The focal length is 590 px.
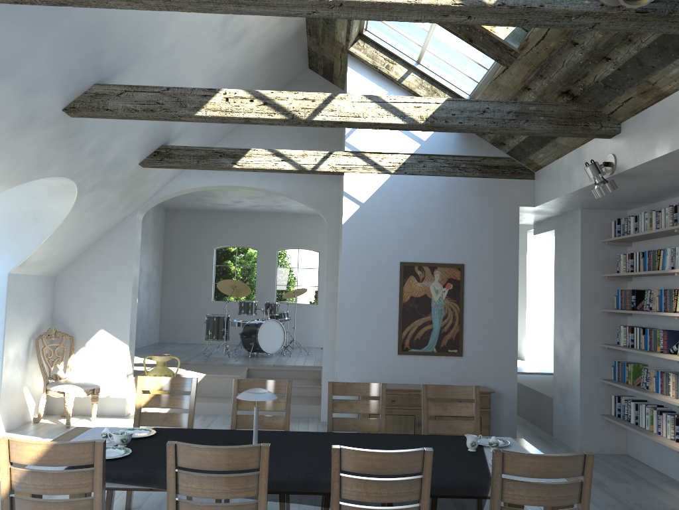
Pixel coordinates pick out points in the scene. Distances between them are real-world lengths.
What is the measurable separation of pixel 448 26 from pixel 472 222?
241 cm

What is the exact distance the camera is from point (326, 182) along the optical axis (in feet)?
26.3

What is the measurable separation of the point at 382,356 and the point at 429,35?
3466 millimetres

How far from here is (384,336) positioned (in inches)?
262

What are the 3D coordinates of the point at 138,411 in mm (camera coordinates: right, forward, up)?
(-1555, 4545, -1207)

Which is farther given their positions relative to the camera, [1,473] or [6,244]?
[6,244]

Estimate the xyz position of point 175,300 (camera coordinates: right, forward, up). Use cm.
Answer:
(-362, 1297, -100)

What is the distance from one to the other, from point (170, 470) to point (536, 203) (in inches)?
210

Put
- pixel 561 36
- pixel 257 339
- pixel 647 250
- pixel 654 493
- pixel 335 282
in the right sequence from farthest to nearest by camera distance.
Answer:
1. pixel 257 339
2. pixel 335 282
3. pixel 647 250
4. pixel 654 493
5. pixel 561 36

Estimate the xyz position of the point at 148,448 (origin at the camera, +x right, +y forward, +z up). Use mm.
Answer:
(-1136, 3504, -1152)

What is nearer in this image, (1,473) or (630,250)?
(1,473)

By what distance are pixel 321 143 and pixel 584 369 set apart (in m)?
4.36

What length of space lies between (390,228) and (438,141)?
1.16 meters

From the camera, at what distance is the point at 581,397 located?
666cm

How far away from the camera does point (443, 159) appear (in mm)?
6814

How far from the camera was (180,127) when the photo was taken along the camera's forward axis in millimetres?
6675

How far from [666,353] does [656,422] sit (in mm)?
714

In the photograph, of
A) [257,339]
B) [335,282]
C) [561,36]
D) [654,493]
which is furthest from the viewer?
[257,339]

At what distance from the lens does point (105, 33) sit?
432 centimetres

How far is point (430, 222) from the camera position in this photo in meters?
6.74

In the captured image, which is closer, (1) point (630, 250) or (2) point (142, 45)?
(2) point (142, 45)

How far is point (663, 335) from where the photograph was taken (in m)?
5.68

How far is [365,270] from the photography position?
669 centimetres
